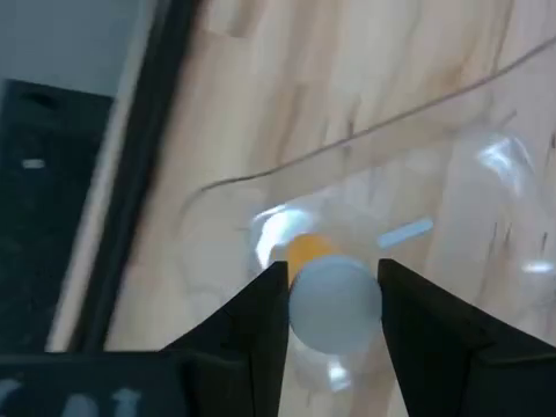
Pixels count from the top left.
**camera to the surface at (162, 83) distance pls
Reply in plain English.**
I'd say 319 mm.

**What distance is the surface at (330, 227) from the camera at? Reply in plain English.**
About 300 mm from the camera.

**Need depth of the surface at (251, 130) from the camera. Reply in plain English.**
Approximately 317 mm.

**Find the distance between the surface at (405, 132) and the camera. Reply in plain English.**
It's roughly 299 mm from the lens.

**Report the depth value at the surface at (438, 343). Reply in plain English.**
Estimated at 65 mm.

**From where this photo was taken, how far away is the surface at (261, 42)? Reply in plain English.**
About 323 mm from the camera.

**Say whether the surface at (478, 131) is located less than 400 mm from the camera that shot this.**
Yes.

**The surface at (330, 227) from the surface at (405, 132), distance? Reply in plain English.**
My estimate is 98 mm.

